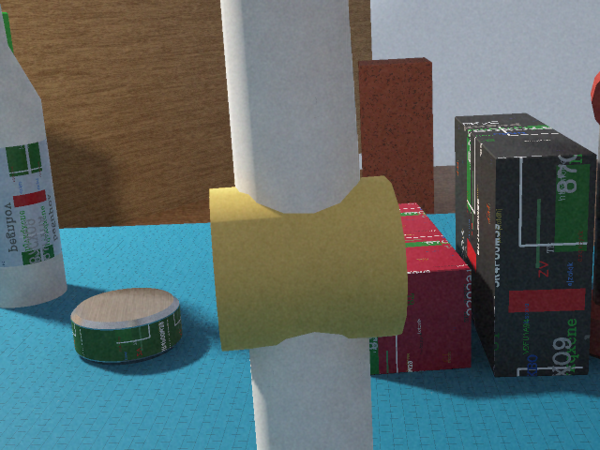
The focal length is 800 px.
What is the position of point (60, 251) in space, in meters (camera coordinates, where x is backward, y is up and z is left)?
(-0.774, -0.026, 0.231)

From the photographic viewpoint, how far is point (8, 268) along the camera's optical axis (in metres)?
0.74

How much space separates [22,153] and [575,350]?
0.49 m

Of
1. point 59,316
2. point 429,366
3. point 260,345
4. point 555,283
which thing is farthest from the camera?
point 59,316

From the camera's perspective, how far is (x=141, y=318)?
1.984ft

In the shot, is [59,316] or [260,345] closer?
[260,345]

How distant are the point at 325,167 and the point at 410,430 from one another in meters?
0.25

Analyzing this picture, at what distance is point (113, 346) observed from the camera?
1.971 feet

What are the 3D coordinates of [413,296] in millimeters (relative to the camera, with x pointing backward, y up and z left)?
(-554, -50, -79)

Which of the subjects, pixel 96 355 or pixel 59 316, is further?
pixel 59 316

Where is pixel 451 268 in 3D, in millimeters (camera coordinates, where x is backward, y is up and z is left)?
(-552, -30, -104)

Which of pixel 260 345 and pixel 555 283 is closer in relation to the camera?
pixel 260 345

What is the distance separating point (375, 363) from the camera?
0.56 metres

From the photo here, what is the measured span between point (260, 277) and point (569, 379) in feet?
1.09

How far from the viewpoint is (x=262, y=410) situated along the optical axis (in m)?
0.32

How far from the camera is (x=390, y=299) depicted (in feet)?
0.97

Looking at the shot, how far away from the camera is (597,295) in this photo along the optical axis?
0.58 metres

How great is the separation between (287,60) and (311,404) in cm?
13.2

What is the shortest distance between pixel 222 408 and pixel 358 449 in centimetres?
22.2

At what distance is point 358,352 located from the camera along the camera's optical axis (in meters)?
0.32

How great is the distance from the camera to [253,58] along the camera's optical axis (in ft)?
0.97

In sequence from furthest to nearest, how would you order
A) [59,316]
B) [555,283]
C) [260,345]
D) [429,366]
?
[59,316], [429,366], [555,283], [260,345]

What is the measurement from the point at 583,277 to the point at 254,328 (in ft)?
1.02
